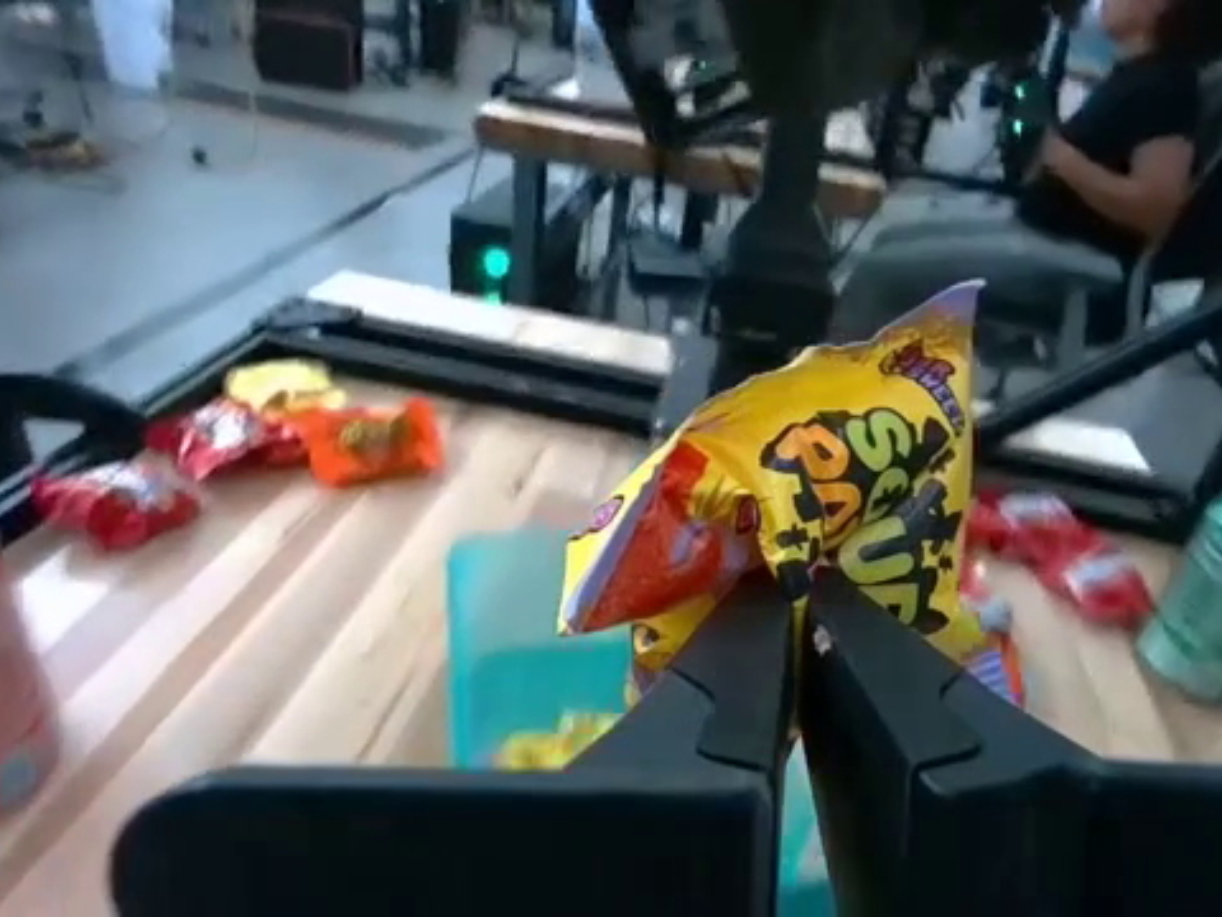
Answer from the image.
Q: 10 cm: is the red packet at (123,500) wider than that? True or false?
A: False
